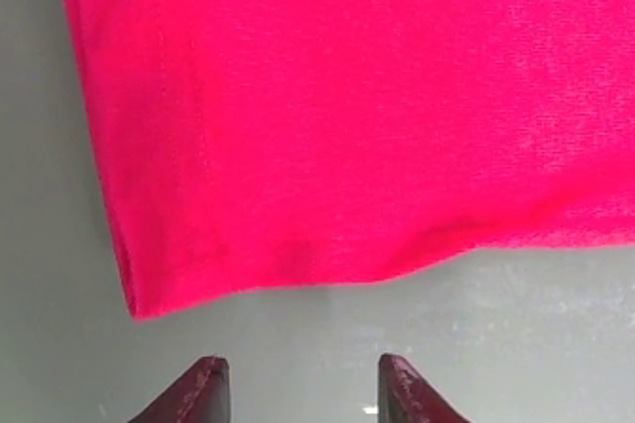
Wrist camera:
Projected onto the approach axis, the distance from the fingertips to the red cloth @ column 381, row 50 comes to 5 cm.
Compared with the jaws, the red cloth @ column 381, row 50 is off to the right.
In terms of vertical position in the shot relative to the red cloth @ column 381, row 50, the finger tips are further down.
